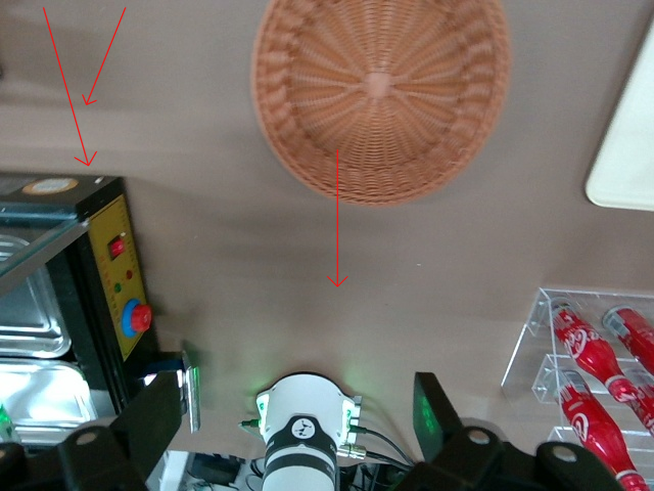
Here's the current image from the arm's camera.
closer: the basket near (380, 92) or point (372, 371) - The basket near (380, 92).
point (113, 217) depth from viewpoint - 537 mm.
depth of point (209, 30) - 478 mm.
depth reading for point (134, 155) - 551 mm.
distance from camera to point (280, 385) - 718 mm.
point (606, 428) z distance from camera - 522 mm.
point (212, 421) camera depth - 806 mm.
